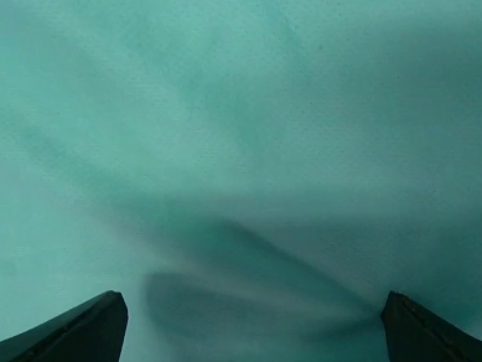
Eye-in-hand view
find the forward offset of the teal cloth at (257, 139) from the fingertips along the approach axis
Approximately 3 centimeters.
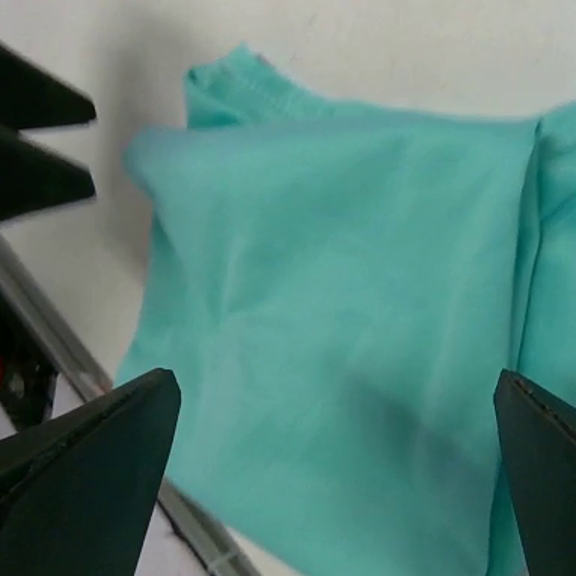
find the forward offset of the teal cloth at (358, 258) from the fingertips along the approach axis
Approximately 8 centimeters.
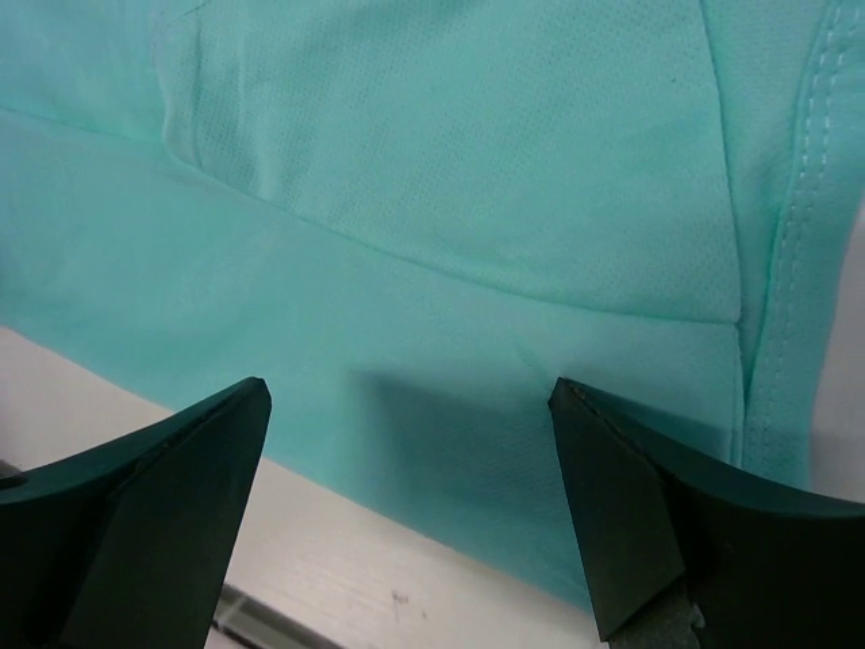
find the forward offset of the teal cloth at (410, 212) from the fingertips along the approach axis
Approximately 5 centimeters.
